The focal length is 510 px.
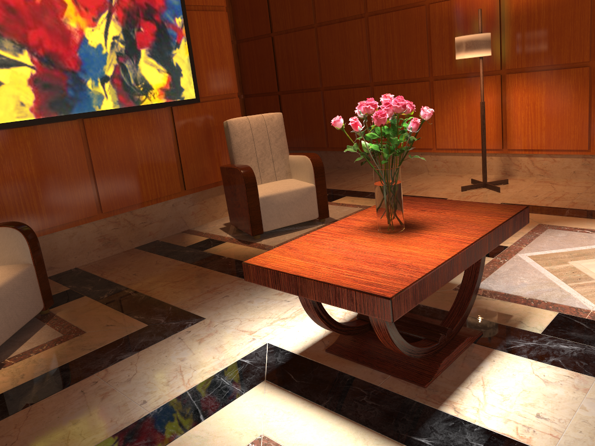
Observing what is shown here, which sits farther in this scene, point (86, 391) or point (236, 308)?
point (236, 308)

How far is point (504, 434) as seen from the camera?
1731 millimetres

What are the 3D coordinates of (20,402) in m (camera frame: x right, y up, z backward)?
(-1.22, -0.88, -2.26)

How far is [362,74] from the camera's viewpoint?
6.29m

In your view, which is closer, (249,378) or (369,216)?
(249,378)

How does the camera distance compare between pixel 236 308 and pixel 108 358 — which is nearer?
pixel 108 358

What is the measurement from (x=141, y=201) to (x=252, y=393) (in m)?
2.63

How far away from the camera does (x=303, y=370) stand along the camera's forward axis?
2.25 metres

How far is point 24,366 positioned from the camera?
2.57 meters

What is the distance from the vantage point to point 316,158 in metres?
4.38

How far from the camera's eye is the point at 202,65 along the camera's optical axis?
4690 millimetres

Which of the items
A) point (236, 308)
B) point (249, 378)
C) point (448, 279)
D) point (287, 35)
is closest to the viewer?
point (448, 279)

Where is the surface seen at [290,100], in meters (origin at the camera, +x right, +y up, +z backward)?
(-0.09, 1.43, -7.22)

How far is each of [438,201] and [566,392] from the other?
1086mm

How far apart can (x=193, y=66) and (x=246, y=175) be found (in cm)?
120

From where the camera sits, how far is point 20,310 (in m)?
2.87

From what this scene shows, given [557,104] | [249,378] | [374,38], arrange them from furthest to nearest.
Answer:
1. [374,38]
2. [557,104]
3. [249,378]

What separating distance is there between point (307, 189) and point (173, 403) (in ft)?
8.13

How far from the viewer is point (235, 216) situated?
14.6 feet

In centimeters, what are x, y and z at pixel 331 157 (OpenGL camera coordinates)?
(46, 62, -703)

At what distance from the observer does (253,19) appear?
7.33 meters

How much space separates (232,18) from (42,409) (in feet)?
21.4

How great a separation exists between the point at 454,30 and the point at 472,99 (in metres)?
0.74
